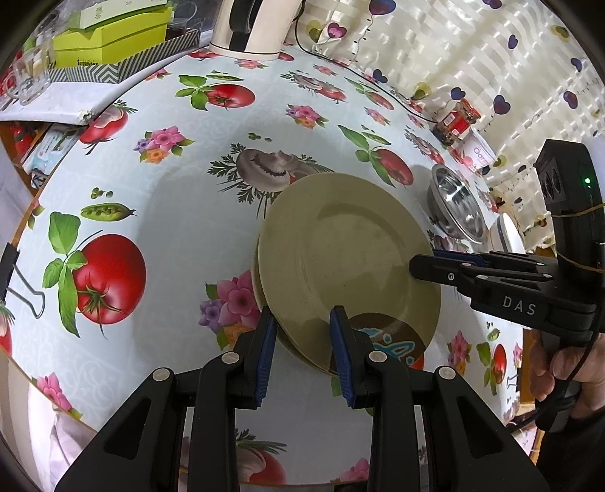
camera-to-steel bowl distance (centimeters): 30.0
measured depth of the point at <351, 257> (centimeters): 15.7
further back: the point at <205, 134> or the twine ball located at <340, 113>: No twine ball visible
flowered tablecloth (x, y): <181, 211>
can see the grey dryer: No
